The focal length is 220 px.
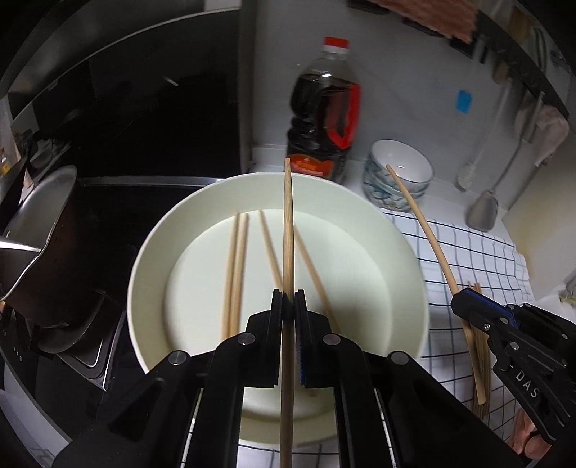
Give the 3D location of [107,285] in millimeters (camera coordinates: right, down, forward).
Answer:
(-253, 63, 229)

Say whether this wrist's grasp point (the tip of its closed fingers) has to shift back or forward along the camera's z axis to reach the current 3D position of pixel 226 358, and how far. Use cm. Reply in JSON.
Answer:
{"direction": "back", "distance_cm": 6.4}

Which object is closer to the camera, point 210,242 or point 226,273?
point 226,273

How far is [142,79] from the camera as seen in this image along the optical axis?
217mm

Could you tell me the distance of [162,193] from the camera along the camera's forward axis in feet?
1.173

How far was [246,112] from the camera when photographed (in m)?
0.309

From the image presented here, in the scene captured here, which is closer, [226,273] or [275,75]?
[226,273]

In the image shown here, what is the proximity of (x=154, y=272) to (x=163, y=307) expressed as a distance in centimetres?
4.1

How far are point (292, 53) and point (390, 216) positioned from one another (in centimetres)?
31.7

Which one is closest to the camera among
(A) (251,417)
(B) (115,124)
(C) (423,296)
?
(A) (251,417)

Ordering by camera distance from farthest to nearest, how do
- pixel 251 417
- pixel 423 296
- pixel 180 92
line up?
pixel 180 92, pixel 423 296, pixel 251 417

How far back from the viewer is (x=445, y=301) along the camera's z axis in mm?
270

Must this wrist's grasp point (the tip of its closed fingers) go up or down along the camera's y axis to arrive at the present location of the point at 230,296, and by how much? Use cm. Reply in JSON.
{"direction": "down", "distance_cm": 2.5}

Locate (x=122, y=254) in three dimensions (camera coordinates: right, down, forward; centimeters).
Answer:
(-25.1, 2.1, 26.7)

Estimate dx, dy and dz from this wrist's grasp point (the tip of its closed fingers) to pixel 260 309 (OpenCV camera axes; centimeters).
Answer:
(-2.9, 3.8, 9.3)

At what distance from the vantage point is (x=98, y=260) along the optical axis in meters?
0.246

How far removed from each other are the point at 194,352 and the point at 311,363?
0.170 metres

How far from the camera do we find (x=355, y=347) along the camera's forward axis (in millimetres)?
73

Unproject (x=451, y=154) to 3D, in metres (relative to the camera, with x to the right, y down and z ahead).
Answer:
(0.346, -0.183, 0.349)

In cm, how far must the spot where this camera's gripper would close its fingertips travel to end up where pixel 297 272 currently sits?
12.5

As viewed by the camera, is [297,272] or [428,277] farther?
[428,277]

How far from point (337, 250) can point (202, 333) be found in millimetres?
190

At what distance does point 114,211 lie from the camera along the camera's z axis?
0.325m

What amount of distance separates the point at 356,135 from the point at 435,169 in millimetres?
199

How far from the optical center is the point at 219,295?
229 millimetres

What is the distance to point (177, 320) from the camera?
0.205 m

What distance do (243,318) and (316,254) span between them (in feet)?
0.388
